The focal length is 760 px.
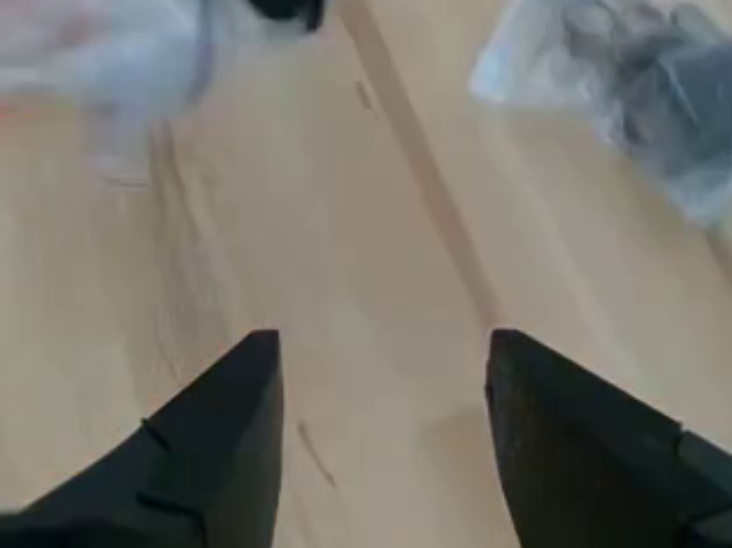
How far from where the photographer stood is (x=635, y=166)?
1.142 feet

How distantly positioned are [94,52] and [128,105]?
0.033m

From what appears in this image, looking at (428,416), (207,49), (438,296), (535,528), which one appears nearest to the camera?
(535,528)

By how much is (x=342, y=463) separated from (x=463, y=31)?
0.721 feet

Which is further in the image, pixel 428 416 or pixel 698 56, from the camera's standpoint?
pixel 698 56

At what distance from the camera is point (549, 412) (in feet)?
0.284

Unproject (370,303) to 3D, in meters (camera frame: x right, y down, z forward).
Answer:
(0.001, 0.011, 0.290)

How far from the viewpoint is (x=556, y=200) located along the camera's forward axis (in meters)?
0.331

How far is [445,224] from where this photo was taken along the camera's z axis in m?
0.314

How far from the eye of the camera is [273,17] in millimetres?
173

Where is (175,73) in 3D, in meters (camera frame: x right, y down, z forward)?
(-0.083, -0.088, 0.320)

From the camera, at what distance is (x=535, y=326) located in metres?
0.301

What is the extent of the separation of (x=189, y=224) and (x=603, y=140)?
194 mm

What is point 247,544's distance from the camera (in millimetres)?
73

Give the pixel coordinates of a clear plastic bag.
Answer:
(56,19)

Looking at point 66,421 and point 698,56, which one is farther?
point 698,56

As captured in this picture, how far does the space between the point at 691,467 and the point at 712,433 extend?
25.3cm

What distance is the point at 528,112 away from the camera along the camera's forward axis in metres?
0.351
